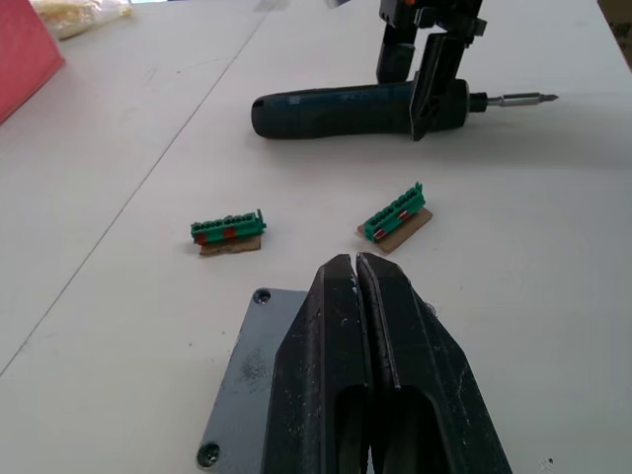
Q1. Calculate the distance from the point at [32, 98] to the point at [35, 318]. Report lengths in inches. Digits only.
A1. 14.6

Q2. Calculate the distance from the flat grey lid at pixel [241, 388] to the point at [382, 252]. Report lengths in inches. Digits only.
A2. 5.3

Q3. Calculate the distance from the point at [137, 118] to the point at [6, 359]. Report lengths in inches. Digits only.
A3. 10.6

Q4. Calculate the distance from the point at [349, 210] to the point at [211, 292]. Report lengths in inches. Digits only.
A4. 4.3

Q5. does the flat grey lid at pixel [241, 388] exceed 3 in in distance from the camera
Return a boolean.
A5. True

